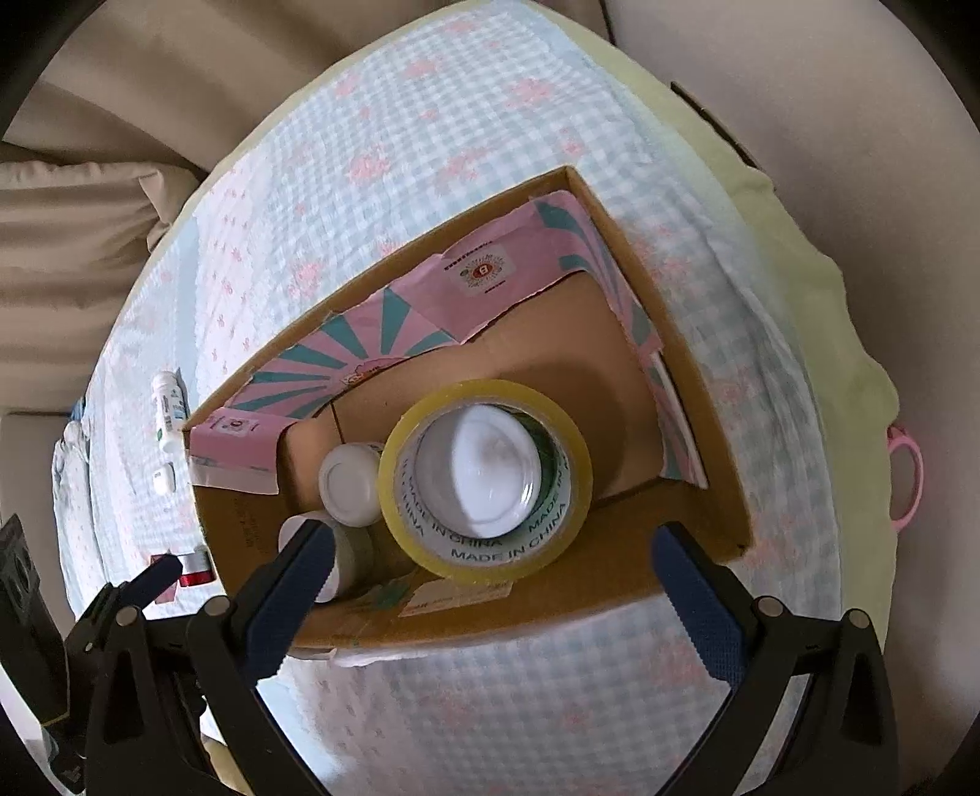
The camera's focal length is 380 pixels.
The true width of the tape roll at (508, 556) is 93 millimeters.
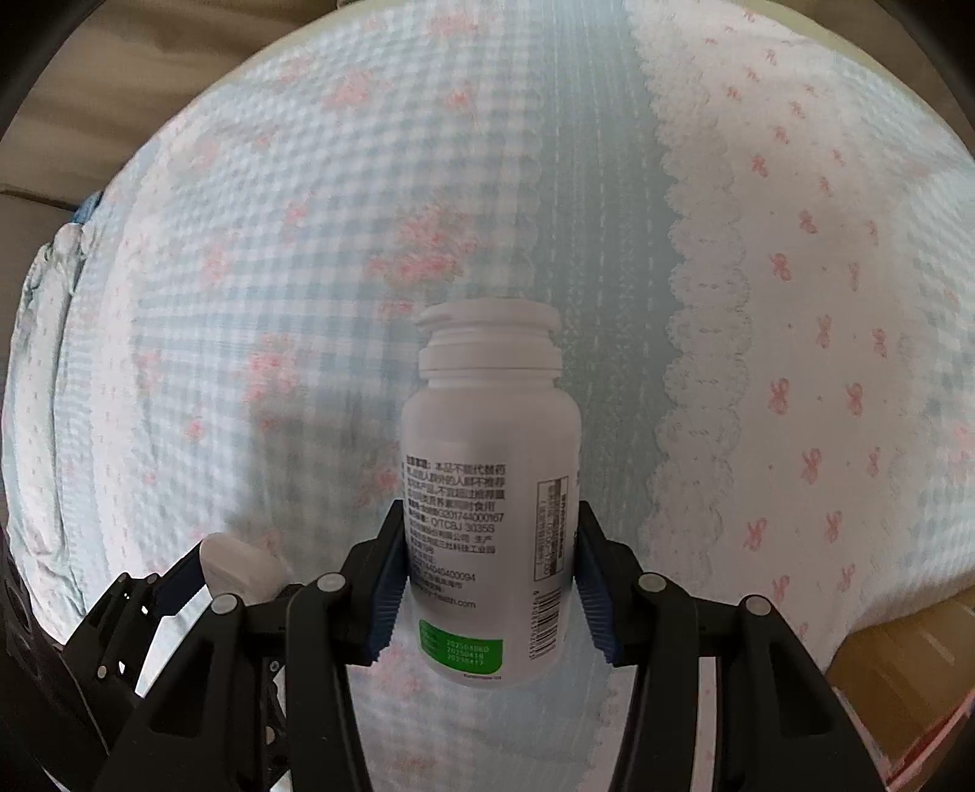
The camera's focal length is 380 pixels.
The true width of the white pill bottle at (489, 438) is 43 millimeters.
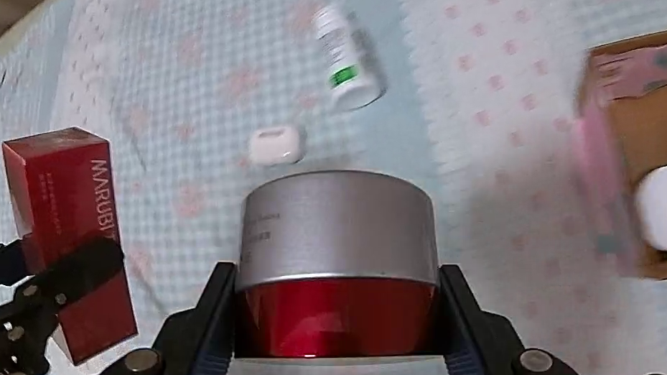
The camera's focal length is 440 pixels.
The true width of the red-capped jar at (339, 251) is 47 millimeters.
